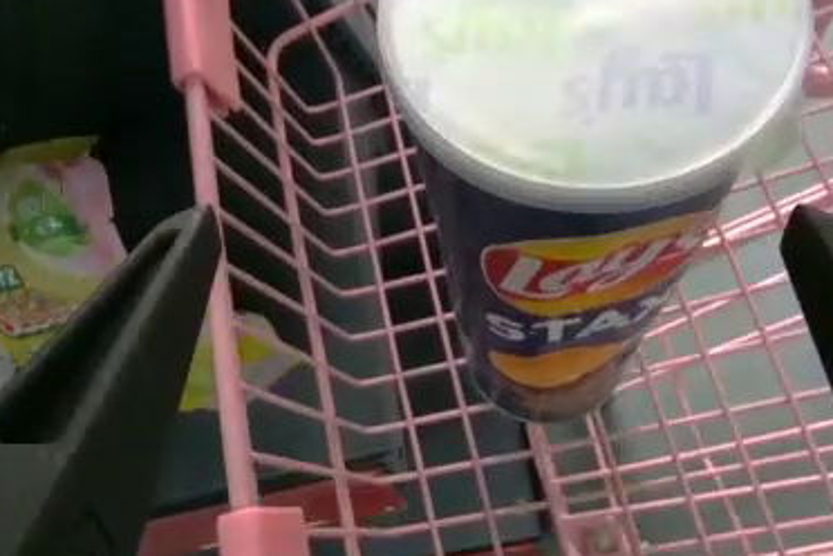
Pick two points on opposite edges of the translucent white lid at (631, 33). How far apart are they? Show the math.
True span ≈ 6.6 cm
Edges: (379, 33), (809, 33)
Apparent span = 809 - 379 = 430 px
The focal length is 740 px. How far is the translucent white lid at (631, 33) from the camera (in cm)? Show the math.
Distance = focal length * true span / apparent span = 740 * 6.6 / 430 = 11.4 cm
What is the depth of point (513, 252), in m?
0.14
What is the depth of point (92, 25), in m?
0.46
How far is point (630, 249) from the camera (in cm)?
13.2
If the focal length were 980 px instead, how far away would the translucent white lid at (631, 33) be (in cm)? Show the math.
Distance = focal length * true span / apparent span = 980 * 6.6 / 430 = 15.0 cm
